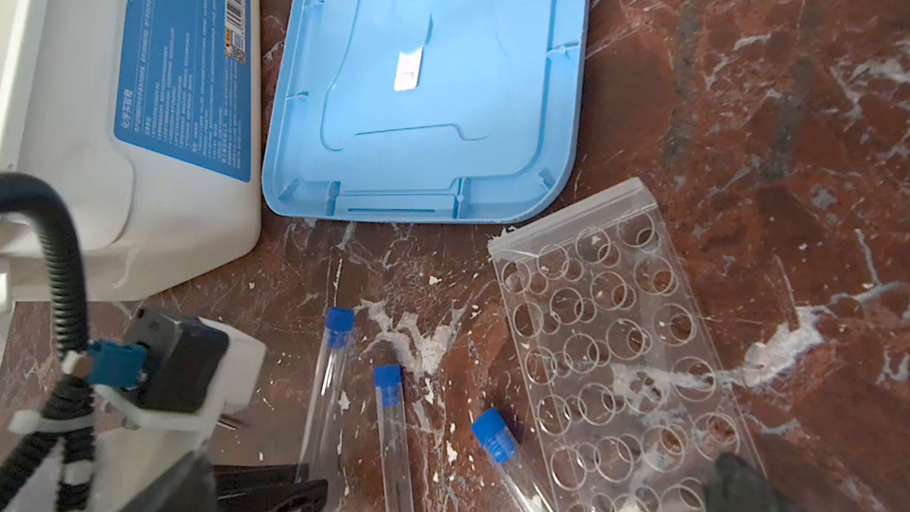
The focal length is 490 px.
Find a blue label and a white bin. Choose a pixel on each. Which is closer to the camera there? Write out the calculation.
Blue label: at (184, 66), depth ≈ 35.8 cm
White bin: at (87, 80), depth ≈ 29.3 cm
Compare the depths: 29.3 < 35.8
Closer to the camera: white bin
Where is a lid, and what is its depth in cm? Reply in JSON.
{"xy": [430, 74], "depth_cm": 32.0}
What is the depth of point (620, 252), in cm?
23.3
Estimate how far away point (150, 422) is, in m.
0.18
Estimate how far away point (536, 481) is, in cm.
23.5
